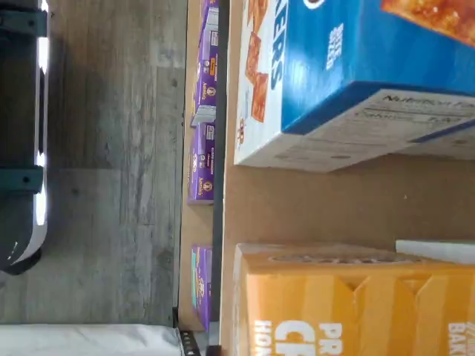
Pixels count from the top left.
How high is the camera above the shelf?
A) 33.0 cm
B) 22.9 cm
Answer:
A
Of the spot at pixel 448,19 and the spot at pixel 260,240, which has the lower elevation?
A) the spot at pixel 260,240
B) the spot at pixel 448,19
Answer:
A
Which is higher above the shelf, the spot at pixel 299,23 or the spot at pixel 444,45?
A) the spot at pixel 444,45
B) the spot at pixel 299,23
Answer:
A
